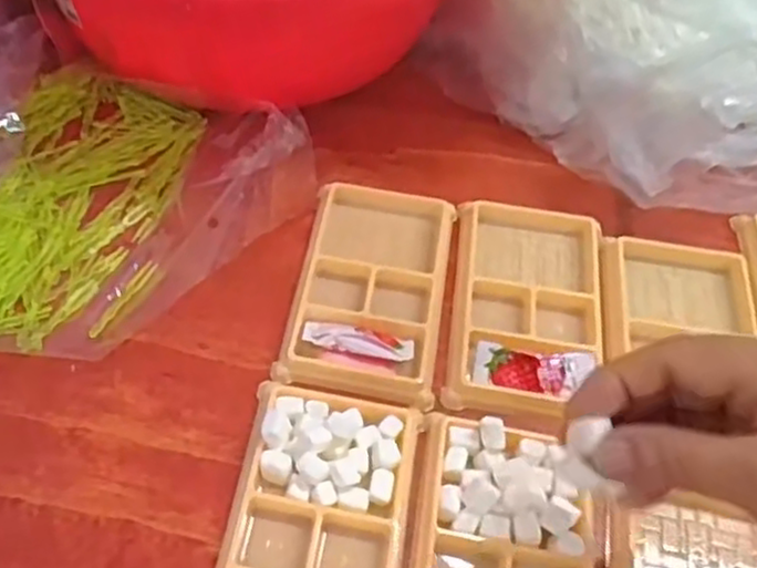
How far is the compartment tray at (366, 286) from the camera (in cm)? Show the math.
Edge pixels: (390, 190), (350, 394)
Physical size ≈ 11.3 cm
Size in the image = √((390 − 350)² + (394 − 190)²) = 208 px
Focal length ≈ 780 px
Distance = focal length × physical size ÷ size in the image = 780 × 11.3 ÷ 208 = 42.4 cm
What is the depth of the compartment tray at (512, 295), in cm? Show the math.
Edge pixels: (517, 205), (517, 415)
Physical size ≈ 11.2 cm
Size in the image = 415 − 205 = 210 px
Distance = focal length × physical size ÷ size in the image = 780 × 11.2 ÷ 210 = 41.6 cm
